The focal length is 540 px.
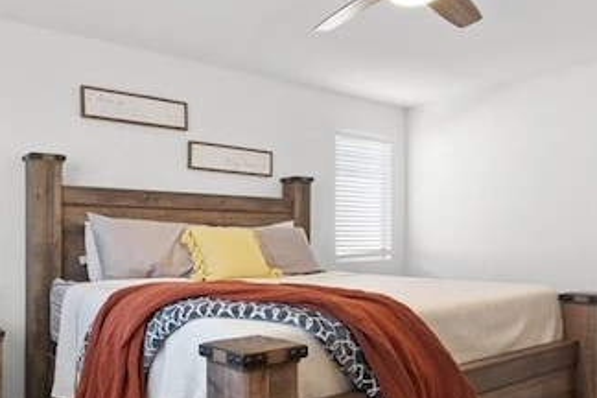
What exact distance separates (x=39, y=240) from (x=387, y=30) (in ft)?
8.09

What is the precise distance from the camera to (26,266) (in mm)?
3043

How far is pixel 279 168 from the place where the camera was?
14.6 ft

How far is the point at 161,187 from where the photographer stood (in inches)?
146

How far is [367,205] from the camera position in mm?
5146

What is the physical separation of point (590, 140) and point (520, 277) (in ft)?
3.80

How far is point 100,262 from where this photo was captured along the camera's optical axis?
2.99m

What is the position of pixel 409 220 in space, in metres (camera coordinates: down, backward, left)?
(0.22, -5.40, -1.08)

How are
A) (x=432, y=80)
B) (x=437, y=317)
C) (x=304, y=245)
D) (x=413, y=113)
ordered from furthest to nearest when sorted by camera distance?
1. (x=413, y=113)
2. (x=432, y=80)
3. (x=304, y=245)
4. (x=437, y=317)

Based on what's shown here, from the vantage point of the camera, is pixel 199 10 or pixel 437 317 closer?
pixel 437 317

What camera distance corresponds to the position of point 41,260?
3025 millimetres

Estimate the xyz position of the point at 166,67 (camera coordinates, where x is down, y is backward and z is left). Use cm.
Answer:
(-91, -381, 93)

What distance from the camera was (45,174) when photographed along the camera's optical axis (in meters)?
3.08

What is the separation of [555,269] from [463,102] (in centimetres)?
167

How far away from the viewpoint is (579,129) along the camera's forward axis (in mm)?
4228

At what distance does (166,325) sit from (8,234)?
1868 millimetres

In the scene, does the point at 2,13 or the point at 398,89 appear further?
the point at 398,89

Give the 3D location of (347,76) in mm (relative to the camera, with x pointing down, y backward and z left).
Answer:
(-961, -4443, -373)

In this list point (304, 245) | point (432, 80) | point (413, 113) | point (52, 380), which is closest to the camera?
point (52, 380)

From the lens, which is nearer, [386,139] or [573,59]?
[573,59]

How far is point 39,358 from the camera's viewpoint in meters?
2.96

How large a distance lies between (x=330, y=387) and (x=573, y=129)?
3534mm

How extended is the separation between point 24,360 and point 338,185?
291 cm
